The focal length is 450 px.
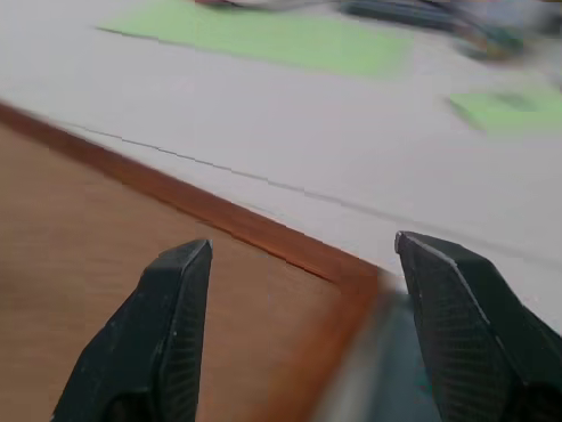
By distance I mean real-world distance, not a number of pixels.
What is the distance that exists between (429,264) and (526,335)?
2.4 centimetres

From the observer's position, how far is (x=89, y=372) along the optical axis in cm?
6.1

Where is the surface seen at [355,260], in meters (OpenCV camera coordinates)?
(0.035, 0.023, 0.214)

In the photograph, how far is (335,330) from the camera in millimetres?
187

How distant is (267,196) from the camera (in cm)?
26.1

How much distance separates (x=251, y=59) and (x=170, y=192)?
191 mm

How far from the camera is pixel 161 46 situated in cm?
41.2

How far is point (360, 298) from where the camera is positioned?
0.651 feet

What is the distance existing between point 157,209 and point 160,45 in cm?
23.9

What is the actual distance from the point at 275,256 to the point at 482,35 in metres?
0.293

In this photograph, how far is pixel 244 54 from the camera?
15.68 inches

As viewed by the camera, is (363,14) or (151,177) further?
(363,14)

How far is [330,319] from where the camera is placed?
0.626ft

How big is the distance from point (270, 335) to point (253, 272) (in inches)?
1.35

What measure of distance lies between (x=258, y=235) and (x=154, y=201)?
0.063 m

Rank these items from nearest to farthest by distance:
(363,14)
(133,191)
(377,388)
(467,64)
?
1. (377,388)
2. (133,191)
3. (467,64)
4. (363,14)

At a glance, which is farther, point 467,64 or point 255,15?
point 255,15

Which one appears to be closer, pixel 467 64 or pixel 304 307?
pixel 304 307

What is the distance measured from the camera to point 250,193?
0.263 metres

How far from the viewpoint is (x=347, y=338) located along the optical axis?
184 mm

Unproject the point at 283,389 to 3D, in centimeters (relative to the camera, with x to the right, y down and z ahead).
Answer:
(0.1, 6.6, 16.8)

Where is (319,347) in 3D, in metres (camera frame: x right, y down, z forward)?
(0.015, 0.054, 0.182)

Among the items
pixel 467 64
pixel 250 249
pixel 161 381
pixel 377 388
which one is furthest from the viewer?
pixel 467 64
